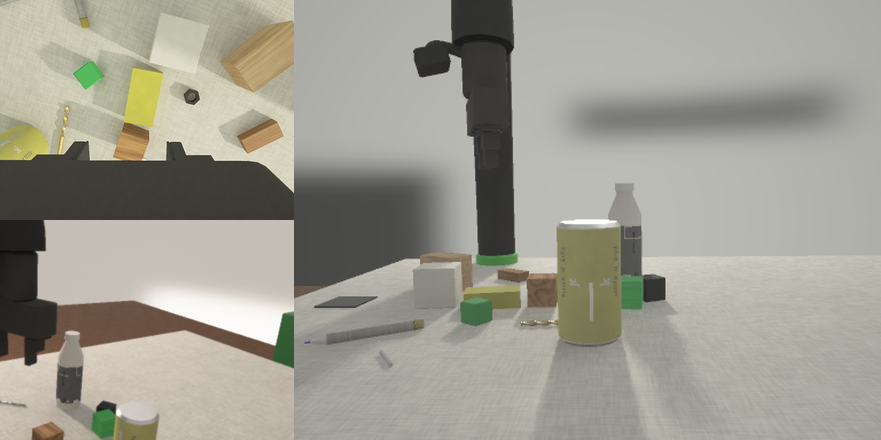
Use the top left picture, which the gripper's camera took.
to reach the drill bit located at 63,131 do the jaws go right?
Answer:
No
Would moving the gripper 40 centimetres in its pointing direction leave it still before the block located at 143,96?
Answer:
No
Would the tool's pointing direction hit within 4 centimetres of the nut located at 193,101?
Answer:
No
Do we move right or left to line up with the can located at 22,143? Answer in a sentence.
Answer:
Relative to the gripper, the can located at 22,143 is on the left.
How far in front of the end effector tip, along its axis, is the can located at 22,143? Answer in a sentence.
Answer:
The approach-axis offset between the TCP and the can located at 22,143 is 13.7 centimetres.
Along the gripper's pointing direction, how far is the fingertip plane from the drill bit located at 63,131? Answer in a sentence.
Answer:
The drill bit located at 63,131 lies ahead of the gripper tips, along the gripper axis, by 18.2 centimetres.
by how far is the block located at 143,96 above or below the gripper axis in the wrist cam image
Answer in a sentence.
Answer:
From the hand camera's perspective, the block located at 143,96 is offset from the gripper centerline by 0.2 centimetres up.
